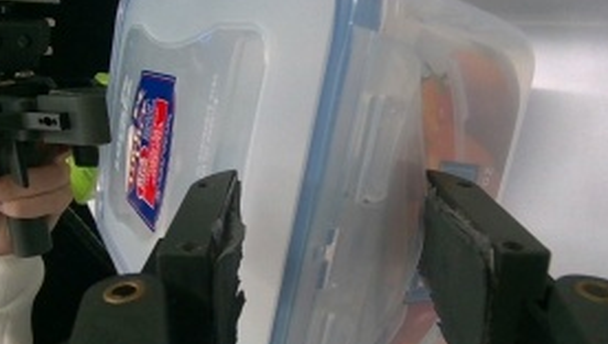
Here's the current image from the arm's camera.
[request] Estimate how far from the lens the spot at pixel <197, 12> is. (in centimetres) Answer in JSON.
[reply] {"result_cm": 16.3}
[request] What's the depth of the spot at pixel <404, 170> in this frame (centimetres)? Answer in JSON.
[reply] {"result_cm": 9.4}
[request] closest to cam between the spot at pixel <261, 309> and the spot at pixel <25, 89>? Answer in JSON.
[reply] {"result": "spot at pixel <261, 309>"}
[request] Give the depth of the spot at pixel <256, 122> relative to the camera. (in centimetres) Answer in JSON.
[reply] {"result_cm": 10.7}
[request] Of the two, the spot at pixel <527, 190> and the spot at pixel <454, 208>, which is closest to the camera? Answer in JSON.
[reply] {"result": "spot at pixel <454, 208>"}
